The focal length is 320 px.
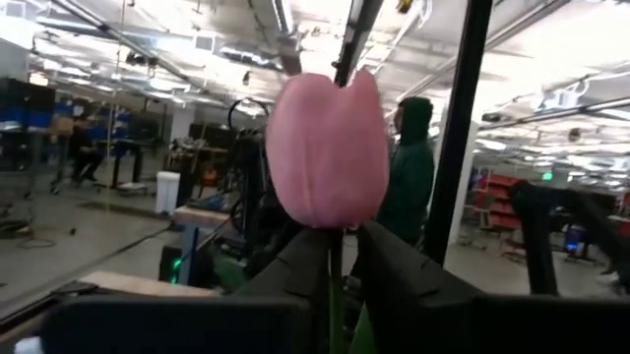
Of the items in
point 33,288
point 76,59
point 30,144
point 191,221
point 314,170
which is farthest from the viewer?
point 76,59

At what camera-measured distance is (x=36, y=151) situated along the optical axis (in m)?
3.889

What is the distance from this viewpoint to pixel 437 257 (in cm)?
61.6

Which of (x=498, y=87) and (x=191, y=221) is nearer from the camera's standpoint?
(x=191, y=221)

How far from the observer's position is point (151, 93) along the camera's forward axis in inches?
198.79

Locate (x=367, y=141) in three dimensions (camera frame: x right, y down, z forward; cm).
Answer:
(1.5, -1.1, 9.2)

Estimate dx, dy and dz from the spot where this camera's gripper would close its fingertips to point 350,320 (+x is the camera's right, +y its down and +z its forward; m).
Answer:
(0.027, 0.136, 0.241)

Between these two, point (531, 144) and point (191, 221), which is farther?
point (531, 144)

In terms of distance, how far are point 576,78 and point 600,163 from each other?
148.6cm

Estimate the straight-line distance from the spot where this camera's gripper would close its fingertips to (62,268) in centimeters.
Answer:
335.4

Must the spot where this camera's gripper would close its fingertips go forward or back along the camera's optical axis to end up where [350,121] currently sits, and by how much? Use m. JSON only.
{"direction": "back", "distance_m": 0.018}

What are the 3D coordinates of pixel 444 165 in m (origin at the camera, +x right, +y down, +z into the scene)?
(0.239, -0.026, 0.599)

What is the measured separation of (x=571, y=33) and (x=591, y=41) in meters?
0.282

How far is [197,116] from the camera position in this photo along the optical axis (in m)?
5.236

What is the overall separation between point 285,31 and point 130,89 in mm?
2645

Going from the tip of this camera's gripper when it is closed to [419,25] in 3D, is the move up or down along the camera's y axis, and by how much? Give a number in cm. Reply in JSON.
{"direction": "up", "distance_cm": 177.4}

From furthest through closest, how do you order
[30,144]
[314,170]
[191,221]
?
1. [30,144]
2. [191,221]
3. [314,170]

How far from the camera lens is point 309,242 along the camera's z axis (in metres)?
0.084

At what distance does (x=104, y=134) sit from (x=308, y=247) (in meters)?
5.785

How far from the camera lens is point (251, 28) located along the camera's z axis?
14.273ft

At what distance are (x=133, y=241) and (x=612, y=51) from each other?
573.8cm

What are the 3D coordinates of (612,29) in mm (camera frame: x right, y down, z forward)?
(3015, -1529, 3230)

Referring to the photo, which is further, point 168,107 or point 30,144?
point 168,107

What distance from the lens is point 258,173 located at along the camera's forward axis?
1.826 ft

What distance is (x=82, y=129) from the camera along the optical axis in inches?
184.69

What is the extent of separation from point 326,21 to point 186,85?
8.506 ft

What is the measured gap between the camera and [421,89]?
194.78 inches
